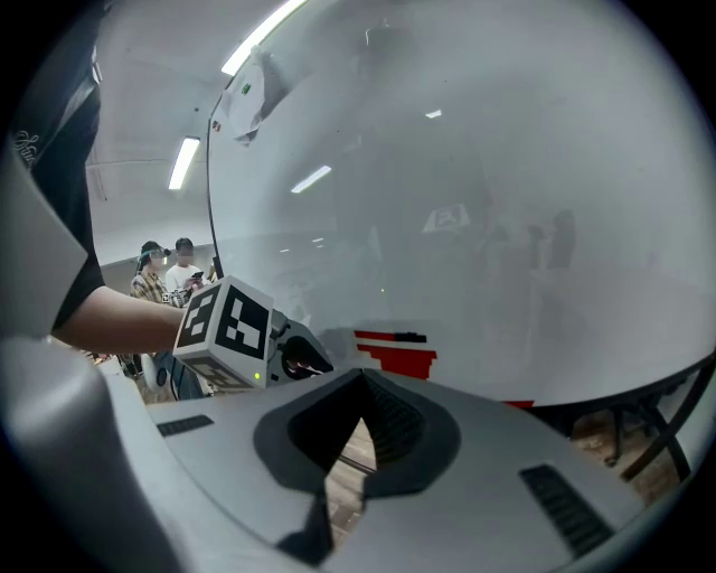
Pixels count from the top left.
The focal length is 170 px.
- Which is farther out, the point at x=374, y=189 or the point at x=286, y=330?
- the point at x=286, y=330
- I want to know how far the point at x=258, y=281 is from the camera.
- 0.326 metres
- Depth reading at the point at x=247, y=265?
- 0.340 metres
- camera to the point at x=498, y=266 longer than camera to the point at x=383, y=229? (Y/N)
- N
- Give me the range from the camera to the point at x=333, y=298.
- 0.223 metres
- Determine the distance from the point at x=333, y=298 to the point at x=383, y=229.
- 0.110 metres
